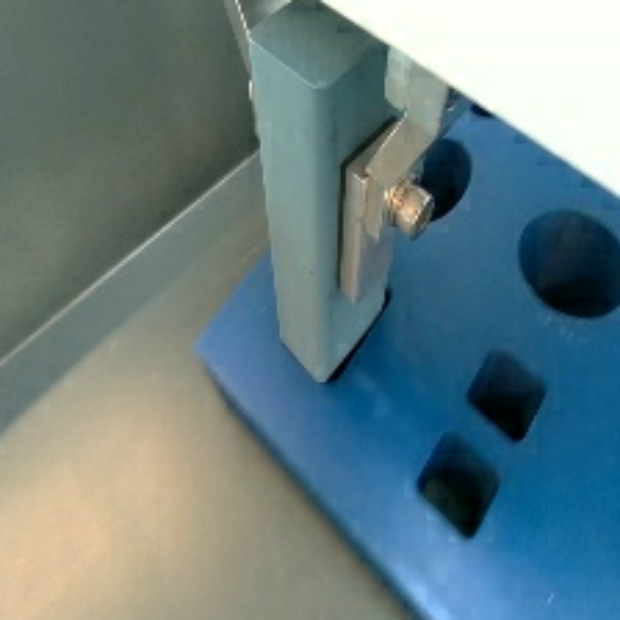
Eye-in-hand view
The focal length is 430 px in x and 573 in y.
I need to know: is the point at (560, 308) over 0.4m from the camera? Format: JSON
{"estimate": false}
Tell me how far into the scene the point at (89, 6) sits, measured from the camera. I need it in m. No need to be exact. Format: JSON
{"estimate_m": 0.22}
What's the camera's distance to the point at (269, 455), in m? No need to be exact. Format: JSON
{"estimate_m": 0.22}
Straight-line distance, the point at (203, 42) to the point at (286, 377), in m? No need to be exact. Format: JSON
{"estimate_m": 0.17}
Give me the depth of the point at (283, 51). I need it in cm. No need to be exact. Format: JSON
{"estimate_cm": 10}
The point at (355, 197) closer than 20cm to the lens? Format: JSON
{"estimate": true}
